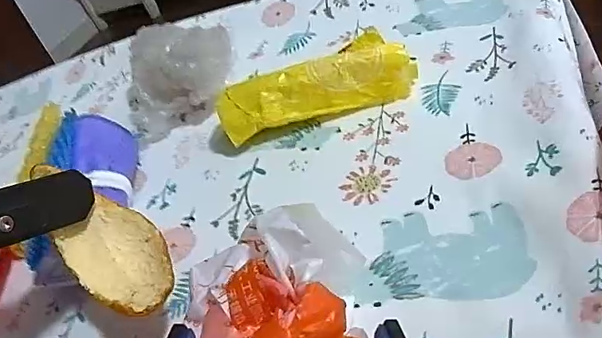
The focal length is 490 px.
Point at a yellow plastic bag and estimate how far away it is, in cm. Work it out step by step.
Position in the image: (369, 72)
Endpoints: (218, 118), (408, 55)
Span in pixels = √((408 − 218)² + (118 − 55)²) = 200 px
True span ≈ 9.1 cm
Distance = focal length × true span / span in pixels = 490 × 9.1 / 200 = 22.3 cm
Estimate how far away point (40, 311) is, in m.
0.213
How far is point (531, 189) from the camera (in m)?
0.158
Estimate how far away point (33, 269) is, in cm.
21.2
